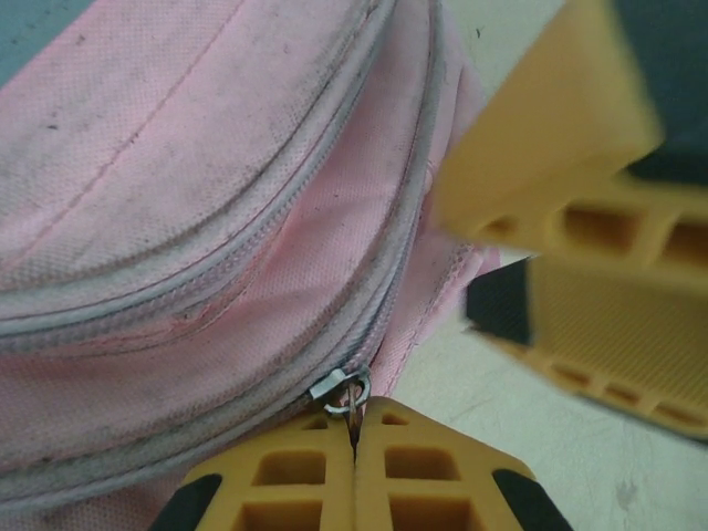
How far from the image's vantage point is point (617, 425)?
0.29 m

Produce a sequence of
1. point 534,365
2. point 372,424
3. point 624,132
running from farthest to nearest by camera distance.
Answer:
point 534,365 > point 372,424 > point 624,132

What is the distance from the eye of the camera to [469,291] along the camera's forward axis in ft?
0.40

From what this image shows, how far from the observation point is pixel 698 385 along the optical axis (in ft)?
0.31

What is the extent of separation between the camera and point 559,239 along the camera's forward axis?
0.06 meters

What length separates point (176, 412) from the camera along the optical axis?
0.259ft

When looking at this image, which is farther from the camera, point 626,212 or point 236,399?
point 236,399

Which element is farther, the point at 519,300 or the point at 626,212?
the point at 519,300

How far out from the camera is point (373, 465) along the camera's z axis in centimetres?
6.5

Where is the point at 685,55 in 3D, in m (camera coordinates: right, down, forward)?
(0.039, -0.024, 0.050)

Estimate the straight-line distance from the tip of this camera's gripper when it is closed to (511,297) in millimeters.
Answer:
56

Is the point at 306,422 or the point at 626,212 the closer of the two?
the point at 626,212

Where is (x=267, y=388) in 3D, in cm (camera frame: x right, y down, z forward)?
(-1.6, 2.5, 8.4)

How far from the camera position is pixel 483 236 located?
0.232 feet

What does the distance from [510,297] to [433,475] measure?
0.198ft

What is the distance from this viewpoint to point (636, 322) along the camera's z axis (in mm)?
104

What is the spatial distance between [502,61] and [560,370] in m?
0.31

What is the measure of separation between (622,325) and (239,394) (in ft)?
0.30

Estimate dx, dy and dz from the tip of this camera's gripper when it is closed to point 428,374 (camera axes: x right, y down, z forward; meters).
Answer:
(0.041, 0.025, 0.136)

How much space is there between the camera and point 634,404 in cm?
9.8

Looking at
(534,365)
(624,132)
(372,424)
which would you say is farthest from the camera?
(534,365)

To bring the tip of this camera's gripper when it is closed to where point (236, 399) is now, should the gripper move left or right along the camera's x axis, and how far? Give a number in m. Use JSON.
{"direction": "left", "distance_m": 0.023}

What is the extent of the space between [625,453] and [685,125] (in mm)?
319

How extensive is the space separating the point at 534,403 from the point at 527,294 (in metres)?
0.17

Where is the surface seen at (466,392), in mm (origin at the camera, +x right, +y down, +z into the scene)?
(65, 72, 238)

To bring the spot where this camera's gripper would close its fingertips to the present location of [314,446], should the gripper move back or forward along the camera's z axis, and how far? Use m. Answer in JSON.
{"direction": "back", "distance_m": 0.022}
